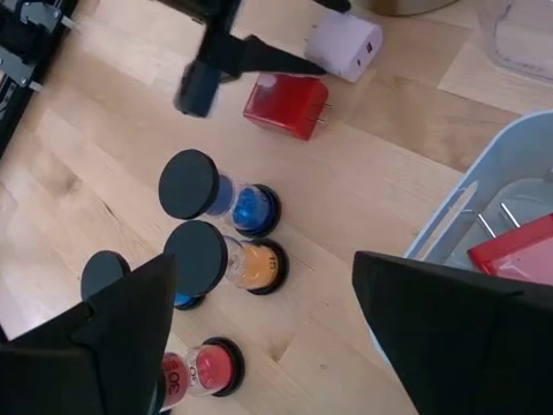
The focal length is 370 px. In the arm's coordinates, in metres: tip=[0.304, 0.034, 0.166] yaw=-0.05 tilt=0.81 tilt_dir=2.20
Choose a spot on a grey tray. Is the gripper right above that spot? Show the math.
Grey tray: pixel (513, 173)
Where the gripper would land: (396, 286)
Error right in the picture ~ 0.073 m
Error up in the picture ~ 0.062 m
Picture right, in the arm's axes = (cos(yaw), sin(yaw)) = (cos(-0.05), sin(-0.05)) = (0.999, -0.050)
Picture up, in the arm's axes = (-sin(yaw), cos(yaw)) = (0.050, 0.999)
Move = error right * picture right + error up * picture up = 0.073 * (0.999, -0.050) + 0.062 * (0.050, 0.999) = (0.076, 0.058) m
New position = tip + move = (0.304, 0.034) + (0.076, 0.058) = (0.380, 0.092) m
Length of the move = sqrt(0.076**2 + 0.058**2) = 0.096 m
Lined up (within 0.02 m)? 0.096 >= 0.02, so no
